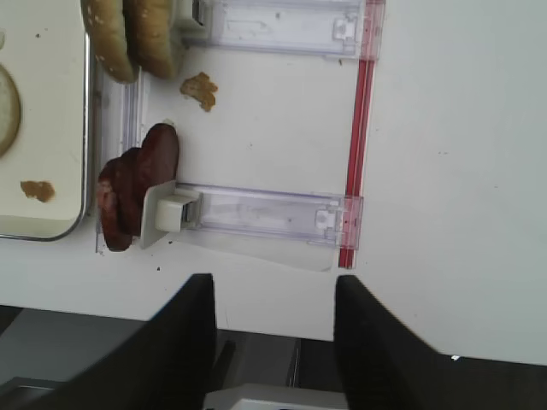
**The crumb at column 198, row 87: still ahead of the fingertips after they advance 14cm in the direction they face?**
yep

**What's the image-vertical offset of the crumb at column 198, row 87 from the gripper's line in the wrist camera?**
Move 3.4cm up.

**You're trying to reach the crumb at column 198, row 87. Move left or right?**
Left, judging by the image.

